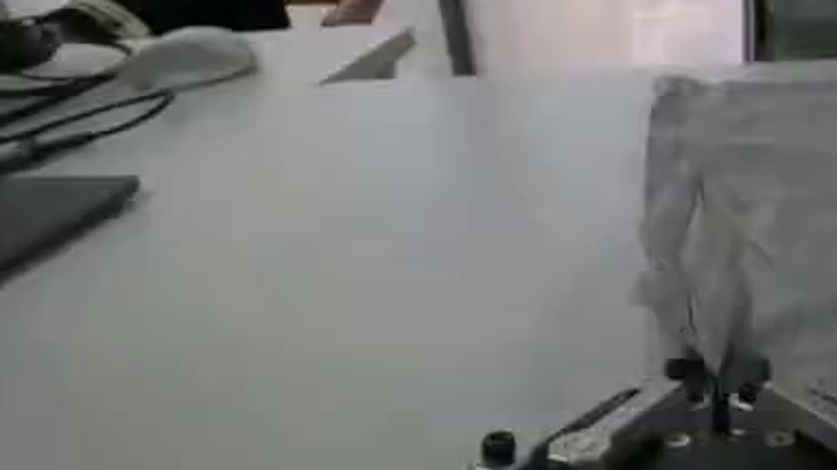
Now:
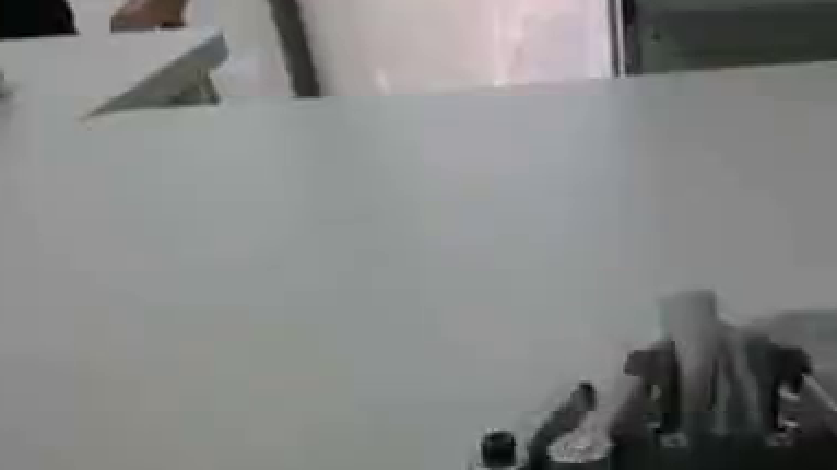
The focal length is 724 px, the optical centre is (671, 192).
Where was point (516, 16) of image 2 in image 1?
[658, 30]
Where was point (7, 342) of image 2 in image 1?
[274, 225]
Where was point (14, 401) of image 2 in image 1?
[282, 259]
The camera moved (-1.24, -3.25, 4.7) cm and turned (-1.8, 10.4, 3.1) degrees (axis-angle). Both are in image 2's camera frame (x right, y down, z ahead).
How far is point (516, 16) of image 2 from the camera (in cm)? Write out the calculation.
Same point in image 1: (658, 30)
Lens distortion: small
With the camera's turn undone = (658, 30) rotated by (1.8, -10.4, -3.1) degrees = (514, 7)
Parallax in y = 7 - 16 = -9 px, too small to triangulate
Depth by eye ≈ 161.4 cm
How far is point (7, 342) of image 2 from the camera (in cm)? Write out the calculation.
Same point in image 1: (274, 225)
Lens distortion: small
With the camera's turn undone = (274, 225) rotated by (1.8, -10.4, -3.1) degrees = (85, 233)
Parallax in y = 233 - 342 = -109 px
Pixels from centre = 233 - 192 = 41 px
Depth = (focal length × move down - pixels from centre × move ahead) / parallax = (724 × (-3.25) - 41 × 4.7) / (-109) = (-2353 - 192.7) / (-109) = -2545.7 / (-109) = 23.4 cm
